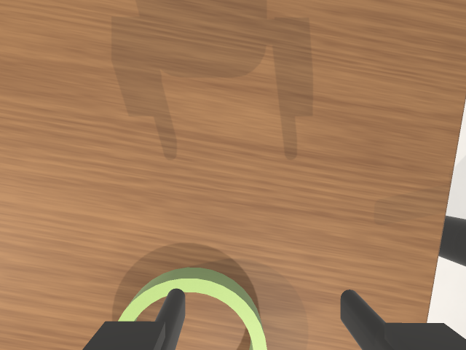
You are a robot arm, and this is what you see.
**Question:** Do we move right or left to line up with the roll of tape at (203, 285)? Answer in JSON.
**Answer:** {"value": "left"}

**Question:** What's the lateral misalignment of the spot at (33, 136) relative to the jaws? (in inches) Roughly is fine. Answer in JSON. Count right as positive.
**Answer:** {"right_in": -5}

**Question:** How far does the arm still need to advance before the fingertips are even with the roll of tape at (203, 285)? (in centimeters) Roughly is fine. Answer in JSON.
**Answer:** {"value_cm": 7}

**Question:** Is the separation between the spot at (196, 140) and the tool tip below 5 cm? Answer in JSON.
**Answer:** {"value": false}

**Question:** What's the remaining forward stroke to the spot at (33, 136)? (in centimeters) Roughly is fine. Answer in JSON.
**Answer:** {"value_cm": 9}

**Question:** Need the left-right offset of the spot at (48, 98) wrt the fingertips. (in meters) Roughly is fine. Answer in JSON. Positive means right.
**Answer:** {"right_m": -0.13}

